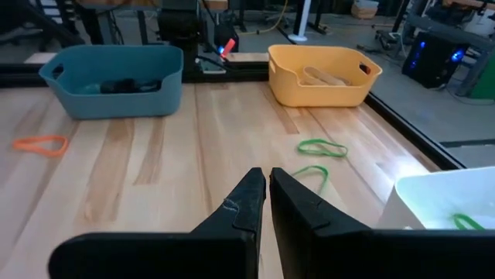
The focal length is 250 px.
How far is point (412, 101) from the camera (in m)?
2.413
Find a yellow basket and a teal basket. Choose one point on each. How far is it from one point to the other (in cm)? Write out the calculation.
Yellow basket: at (341, 61), depth ≈ 56.0 cm
Teal basket: at (91, 64), depth ≈ 46.5 cm
Offset across the image ≈ 50.2 cm
Depth offset = 56.0 − 46.5 = 9.5 cm
Straight-line distance = √(offset across the image² + depth offset²) = √(50.2² + 9.5²) = 51.1 cm
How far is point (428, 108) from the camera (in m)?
2.315
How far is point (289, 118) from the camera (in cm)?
45.5
